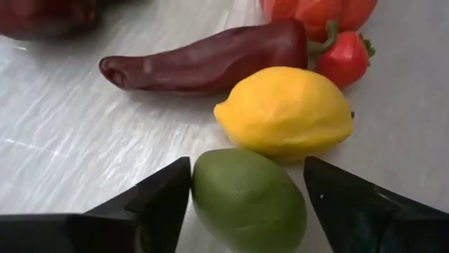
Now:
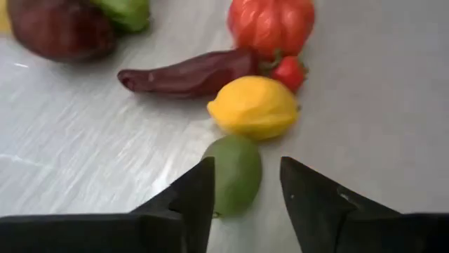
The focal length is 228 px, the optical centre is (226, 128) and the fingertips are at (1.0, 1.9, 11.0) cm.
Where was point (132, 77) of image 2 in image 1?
[121, 67]
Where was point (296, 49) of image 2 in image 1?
[358, 22]
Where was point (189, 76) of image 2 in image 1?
[203, 65]
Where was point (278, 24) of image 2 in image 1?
out of view
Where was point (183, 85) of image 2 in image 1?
[194, 78]
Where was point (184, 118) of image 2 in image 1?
[196, 121]
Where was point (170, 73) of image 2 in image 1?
[176, 60]
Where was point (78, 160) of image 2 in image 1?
[49, 178]
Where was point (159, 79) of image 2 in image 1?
[159, 69]
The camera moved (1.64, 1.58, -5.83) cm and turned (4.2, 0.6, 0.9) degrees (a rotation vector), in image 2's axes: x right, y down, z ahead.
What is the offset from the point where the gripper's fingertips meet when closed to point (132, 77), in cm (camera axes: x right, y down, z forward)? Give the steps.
Match in image 1: (121, 67)
Lens distortion: small
With the camera's turn undone = (121, 67) rotated by (-4.2, -0.6, -0.9) degrees = (119, 86)
Parallax in x = 119 - 132 = -13 px
Pixels from centre = 119 - 226 = -107 px
Depth = (focal length × move right - pixels from centre × move ahead) / parallax = (228 × 1.64 - (-107) × (-5.83)) / (-13) = (373.92 - 623.81) / (-13) = -249.89 / (-13) = 19.2 cm
Right of the camera = (x - centre x) × depth / focal length = (132 - 226) × 19.2 / 228 = -7.9 cm
Down from the camera = (y - centre y) × depth / focal length = (77 - 128) × 19.2 / 228 = -4.3 cm
Offset = (right, down, depth) - fingertips = (-7.9, -4.3, 19.2) - (1.0, 1.9, 11.0) = (-8.9, -6.2, 8.2) cm
Would closing now pinch that exact spot? no
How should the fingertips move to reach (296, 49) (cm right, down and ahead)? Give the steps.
Match in image 1: (358, 22)
Lens distortion: small
With the camera's turn undone = (358, 22) rotated by (-4.2, -0.6, -0.9) degrees = (349, 40)
Parallax in x = 349 - 296 = 53 px
Pixels from centre = 349 - 226 = 123 px
Depth = (focal length × move right - pixels from centre × move ahead) / parallax = (228 × 1.64 - 123 × (-5.83)) / 53 = (373.92 - (-717.09)) / 53 = 1091.01 / 53 = 20.6 cm
Right of the camera = (x - centre x) × depth / focal length = (296 - 226) × 20.6 / 228 = 6.3 cm
Down from the camera = (y - centre y) × depth / focal length = (49 - 128) × 20.6 / 228 = -7.1 cm
Offset = (right, down, depth) - fingertips = (6.3, -7.1, 20.6) - (1.0, 1.9, 11.0) = (5.3, -9.0, 9.6) cm
Would closing now pinch that exact spot? no
